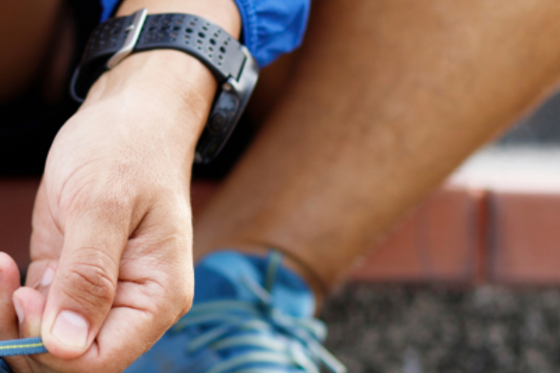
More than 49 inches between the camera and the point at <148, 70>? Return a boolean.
False

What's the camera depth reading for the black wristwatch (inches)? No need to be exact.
Around 23 inches

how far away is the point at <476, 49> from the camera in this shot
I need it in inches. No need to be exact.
Around 28 inches

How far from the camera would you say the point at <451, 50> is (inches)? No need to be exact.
Around 28 inches

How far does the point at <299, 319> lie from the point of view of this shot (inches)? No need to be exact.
Around 28 inches

